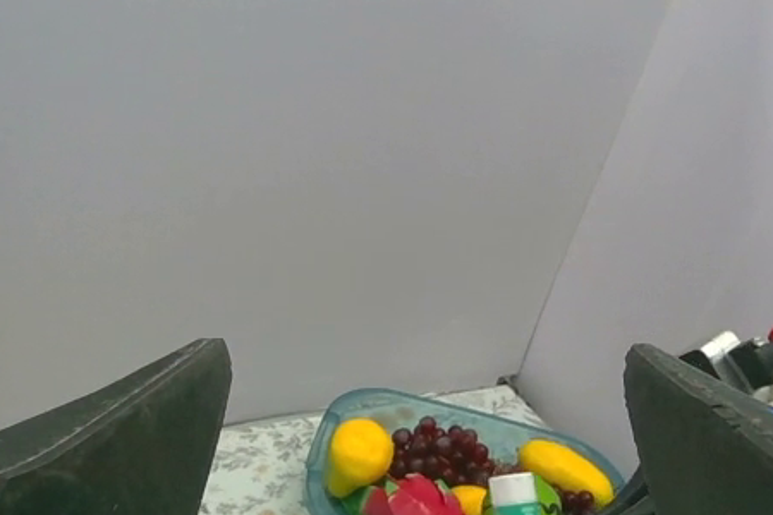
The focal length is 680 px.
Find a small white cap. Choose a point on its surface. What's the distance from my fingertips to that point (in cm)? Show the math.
Where the fingertips would meet: at (425, 357), depth ≈ 14.9 cm
Small white cap: at (516, 488), depth ≈ 30.0 cm
Ahead = object depth - fingertip depth = 30.0 - 14.9 = 15.1 cm
Right of the fingertips ≈ 3.9 cm
Down from the fingertips ≈ 7.7 cm
Distance = √(ahead² + right² + down²) = √(15.1² + 3.9² + 7.7²) = 17.4 cm
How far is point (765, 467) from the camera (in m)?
0.086
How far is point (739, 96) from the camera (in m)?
0.809
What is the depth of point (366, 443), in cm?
71.9
